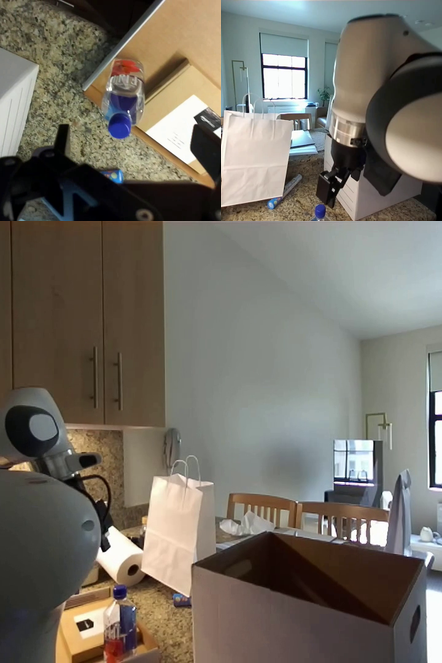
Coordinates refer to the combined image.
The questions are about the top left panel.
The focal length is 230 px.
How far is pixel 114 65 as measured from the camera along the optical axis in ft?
1.315

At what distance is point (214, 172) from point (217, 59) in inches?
12.73

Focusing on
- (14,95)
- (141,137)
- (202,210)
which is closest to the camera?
(202,210)

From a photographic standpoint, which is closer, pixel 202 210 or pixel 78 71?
pixel 202 210

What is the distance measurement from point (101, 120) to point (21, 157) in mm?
281

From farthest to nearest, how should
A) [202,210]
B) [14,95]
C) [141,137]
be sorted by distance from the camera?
[141,137]
[14,95]
[202,210]

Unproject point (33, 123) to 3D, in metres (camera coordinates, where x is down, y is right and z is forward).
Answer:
(0.033, -0.193, 0.551)

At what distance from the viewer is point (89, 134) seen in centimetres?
54.5

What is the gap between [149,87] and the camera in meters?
0.450

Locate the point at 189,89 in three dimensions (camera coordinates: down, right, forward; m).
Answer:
(-0.038, 0.140, 0.418)

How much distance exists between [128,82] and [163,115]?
5.68 inches

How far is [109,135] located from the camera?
1.766 feet

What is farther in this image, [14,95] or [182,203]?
[14,95]

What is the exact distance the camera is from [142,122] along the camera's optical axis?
47.0 centimetres

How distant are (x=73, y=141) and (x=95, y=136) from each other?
2.44 inches

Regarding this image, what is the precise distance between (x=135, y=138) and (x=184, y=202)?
0.446 meters

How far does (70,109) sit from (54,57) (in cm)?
12.5

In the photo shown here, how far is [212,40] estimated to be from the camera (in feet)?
1.291

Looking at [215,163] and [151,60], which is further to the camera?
[151,60]

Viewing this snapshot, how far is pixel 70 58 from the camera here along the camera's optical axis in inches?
17.47

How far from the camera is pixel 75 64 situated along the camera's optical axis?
1.475 ft

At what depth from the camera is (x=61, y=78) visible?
1.543 feet

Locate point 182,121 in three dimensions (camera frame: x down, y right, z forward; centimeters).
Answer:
(2.1, 14.0, 45.6)
